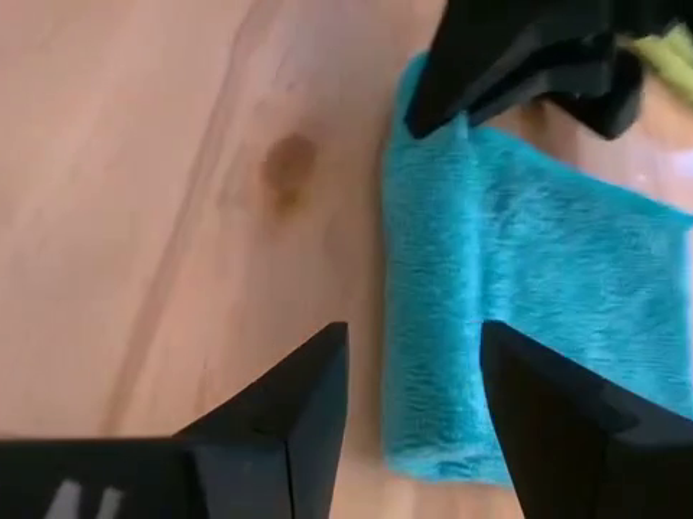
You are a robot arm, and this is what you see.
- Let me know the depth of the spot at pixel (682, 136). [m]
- 0.321 m
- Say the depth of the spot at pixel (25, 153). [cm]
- 13.6 cm
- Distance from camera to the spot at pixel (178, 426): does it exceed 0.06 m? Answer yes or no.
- yes
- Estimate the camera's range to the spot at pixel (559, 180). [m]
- 0.215 m
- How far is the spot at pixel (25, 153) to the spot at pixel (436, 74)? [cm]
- 13.3 cm
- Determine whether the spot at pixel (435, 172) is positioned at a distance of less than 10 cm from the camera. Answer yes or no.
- no
